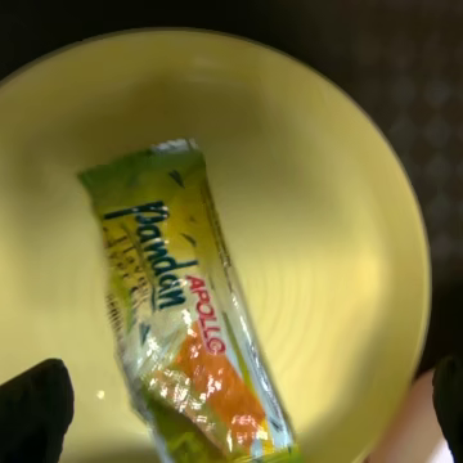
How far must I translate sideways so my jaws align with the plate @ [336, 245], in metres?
0.037 m to the right
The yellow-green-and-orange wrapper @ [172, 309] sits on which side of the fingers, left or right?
left
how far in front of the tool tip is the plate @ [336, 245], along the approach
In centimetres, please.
8.4 cm
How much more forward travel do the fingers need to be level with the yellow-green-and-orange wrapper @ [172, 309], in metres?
0.055 m
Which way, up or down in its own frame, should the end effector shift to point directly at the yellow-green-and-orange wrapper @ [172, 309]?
down
